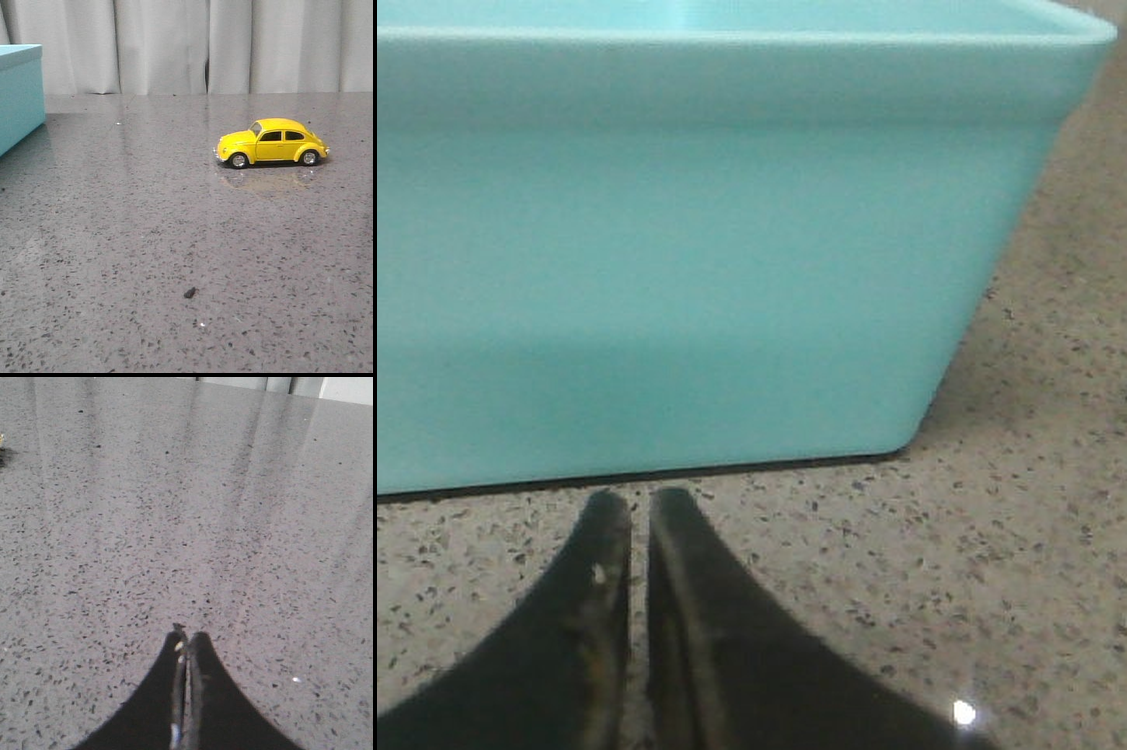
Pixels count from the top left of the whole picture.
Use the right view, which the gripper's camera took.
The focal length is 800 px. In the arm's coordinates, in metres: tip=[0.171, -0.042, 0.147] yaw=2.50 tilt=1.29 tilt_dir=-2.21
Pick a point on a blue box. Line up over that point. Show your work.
Blue box: pixel (572, 262)
Spot straight below the gripper: (627, 739)
Error right in the picture: about -0.012 m
Error up in the picture: about 0.055 m
Picture right, in the arm's axes = (cos(yaw), sin(yaw)) = (cos(2.50), sin(2.50)) = (-0.801, 0.598)
Picture up, in the arm's axes = (-sin(yaw), cos(yaw)) = (-0.598, -0.801)
Move = error right * picture right + error up * picture up = -0.012 * (-0.801, 0.598) + 0.055 * (-0.598, -0.801) = (-0.023, -0.051) m
Target = tip + move = (0.171, -0.042) + (-0.023, -0.051) = (0.148, -0.093) m
Length of the move = sqrt((-0.023)^2 + (-0.051)^2) = 0.056 m
Lined up before moving (within 0.02 m)? 0.056 >= 0.02, so no
